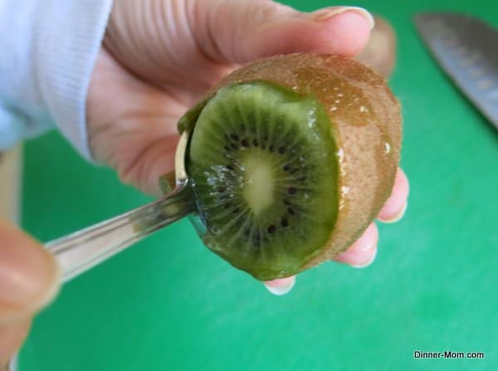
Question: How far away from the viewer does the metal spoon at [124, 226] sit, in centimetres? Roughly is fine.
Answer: 19 centimetres.

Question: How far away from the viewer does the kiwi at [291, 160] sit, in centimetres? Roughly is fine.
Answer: 21 centimetres.

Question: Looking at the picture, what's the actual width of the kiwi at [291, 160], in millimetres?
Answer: 51 millimetres.

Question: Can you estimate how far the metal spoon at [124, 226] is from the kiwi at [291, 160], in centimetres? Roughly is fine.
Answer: 4 centimetres.

